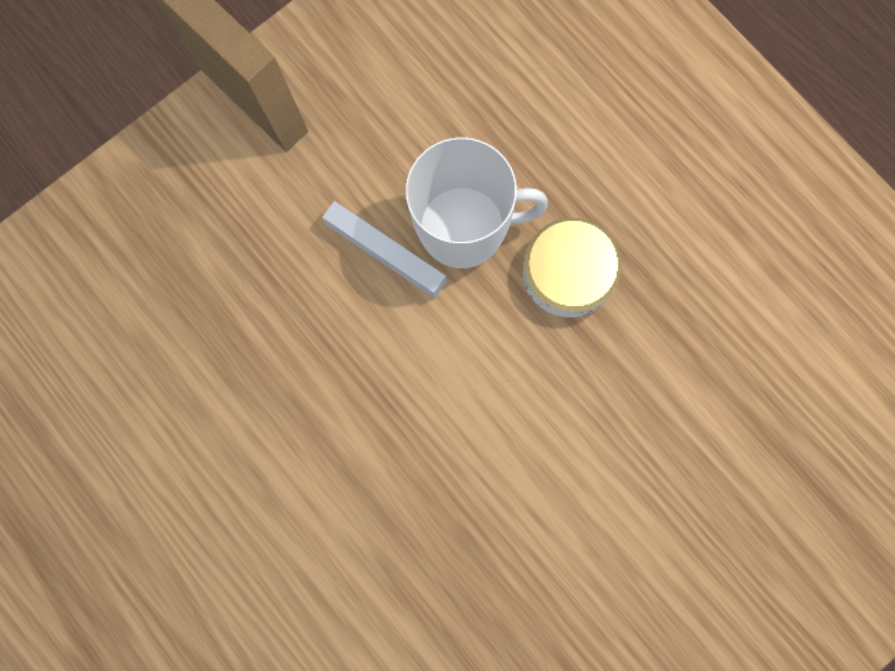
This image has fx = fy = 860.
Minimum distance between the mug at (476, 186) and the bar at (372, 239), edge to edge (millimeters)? 9
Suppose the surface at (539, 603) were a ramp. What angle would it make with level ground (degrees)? 0
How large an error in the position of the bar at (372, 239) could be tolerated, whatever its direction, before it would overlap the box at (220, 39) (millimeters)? 75
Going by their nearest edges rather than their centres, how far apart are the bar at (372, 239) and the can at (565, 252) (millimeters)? 70
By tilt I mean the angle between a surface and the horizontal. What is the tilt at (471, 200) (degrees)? 0
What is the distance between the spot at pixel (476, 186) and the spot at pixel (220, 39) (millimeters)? 253
